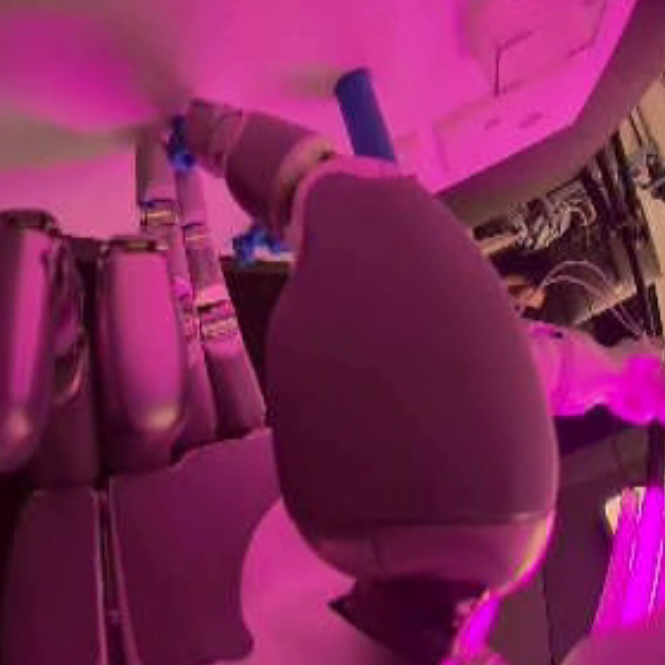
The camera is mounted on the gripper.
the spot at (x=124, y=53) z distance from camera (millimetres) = 72
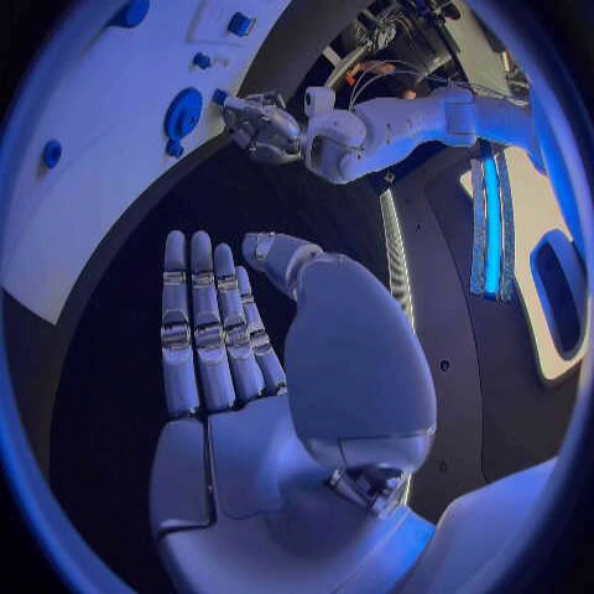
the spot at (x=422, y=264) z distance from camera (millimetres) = 1517
